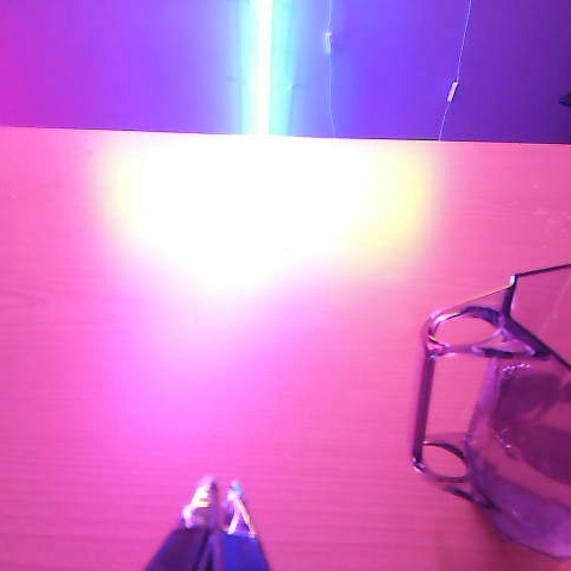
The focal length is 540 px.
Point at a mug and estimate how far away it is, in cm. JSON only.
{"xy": [551, 449], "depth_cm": 19.2}
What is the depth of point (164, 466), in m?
0.263
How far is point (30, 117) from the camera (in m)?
1.803
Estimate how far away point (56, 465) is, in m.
0.263
